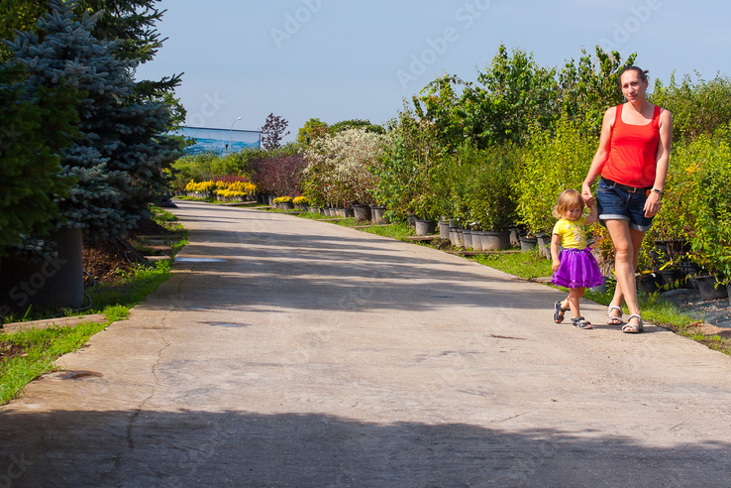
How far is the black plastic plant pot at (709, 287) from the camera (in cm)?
881.2
